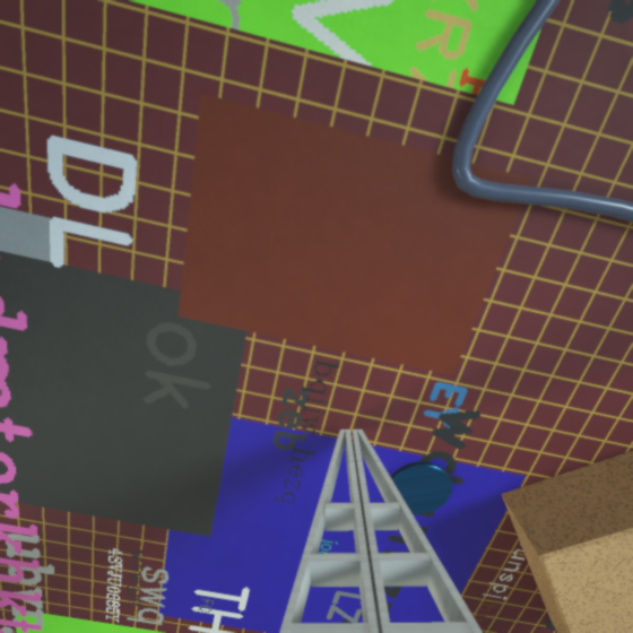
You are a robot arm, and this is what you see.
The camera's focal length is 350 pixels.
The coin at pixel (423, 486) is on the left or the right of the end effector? It's right for the coin at pixel (423, 486).
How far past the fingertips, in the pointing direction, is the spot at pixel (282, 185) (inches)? Roughly 0.3 inches ahead of the tips.
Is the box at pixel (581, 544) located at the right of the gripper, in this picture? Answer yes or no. yes
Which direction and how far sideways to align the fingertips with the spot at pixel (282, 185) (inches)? 0.8 inches left, more or less.
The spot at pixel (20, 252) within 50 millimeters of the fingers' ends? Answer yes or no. no
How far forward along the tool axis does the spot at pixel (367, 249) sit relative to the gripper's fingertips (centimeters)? Something like 0.7 centimeters.
